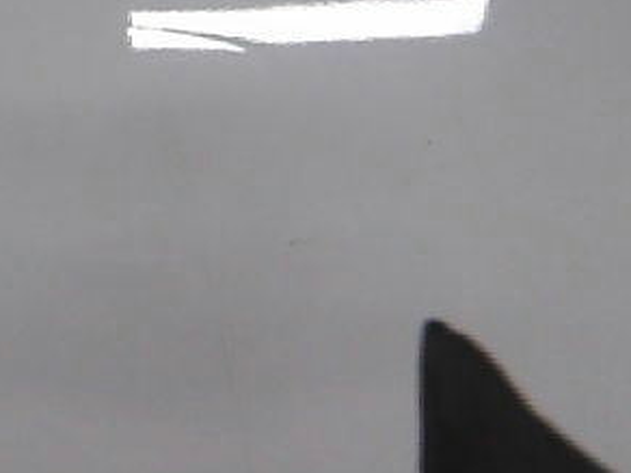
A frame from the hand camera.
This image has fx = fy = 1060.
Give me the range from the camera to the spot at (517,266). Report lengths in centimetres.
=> 35.7 centimetres.
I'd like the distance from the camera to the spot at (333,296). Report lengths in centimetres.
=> 35.4 centimetres.
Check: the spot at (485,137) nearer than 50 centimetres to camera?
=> Yes.
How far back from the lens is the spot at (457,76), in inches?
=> 13.9 inches.
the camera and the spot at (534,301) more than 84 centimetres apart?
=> No.
